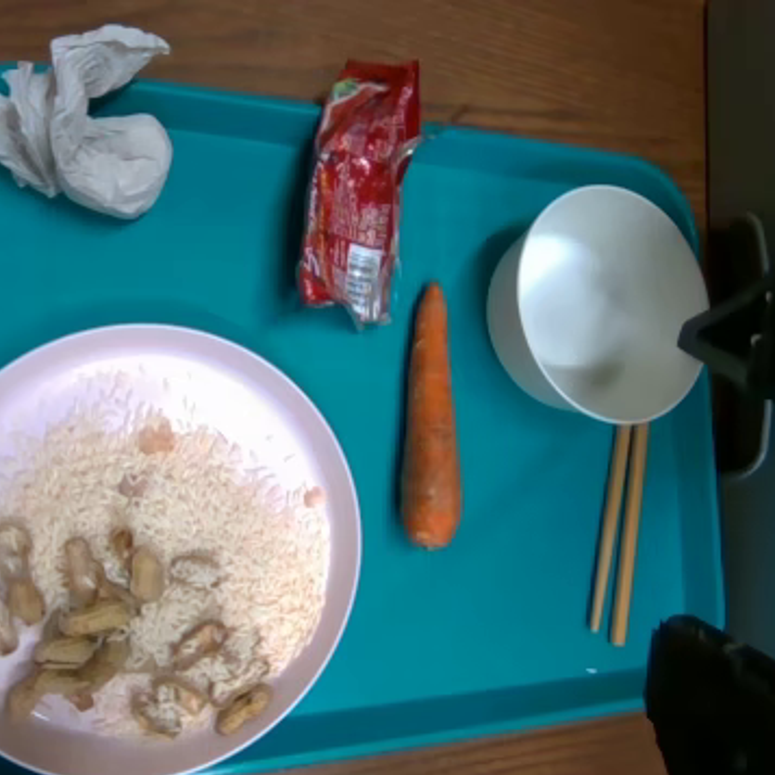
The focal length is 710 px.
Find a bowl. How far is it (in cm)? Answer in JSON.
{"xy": [595, 296], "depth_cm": 38.3}
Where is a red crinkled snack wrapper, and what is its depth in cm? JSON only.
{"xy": [367, 129], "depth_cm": 33.8}
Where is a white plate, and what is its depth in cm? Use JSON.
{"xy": [194, 372], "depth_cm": 31.0}
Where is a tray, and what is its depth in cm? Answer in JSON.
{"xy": [469, 661], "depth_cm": 35.5}
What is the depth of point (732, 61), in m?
0.436
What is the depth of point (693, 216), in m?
0.437
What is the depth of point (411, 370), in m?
0.353
